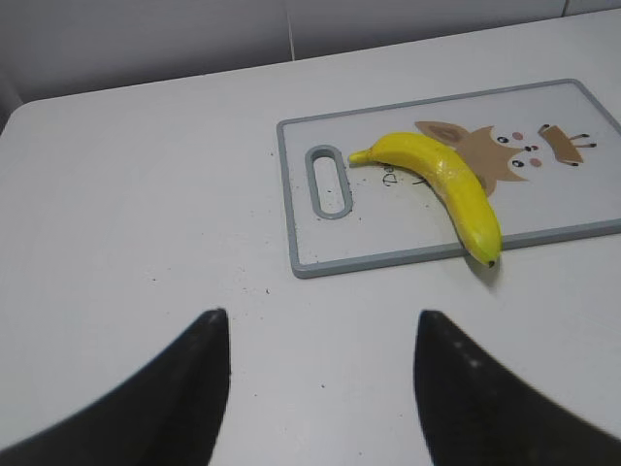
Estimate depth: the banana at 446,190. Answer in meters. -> Its depth is about 0.441 m.
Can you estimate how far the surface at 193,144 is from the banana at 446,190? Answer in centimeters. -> Roughly 30.5 cm in a straight line.
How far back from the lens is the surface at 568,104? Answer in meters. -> It's 0.547 m away.
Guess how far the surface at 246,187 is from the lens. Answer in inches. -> 20.2 in, roughly.
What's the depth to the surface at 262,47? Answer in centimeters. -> 69.1 cm or so.
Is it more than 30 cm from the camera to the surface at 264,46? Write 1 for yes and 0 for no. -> 1
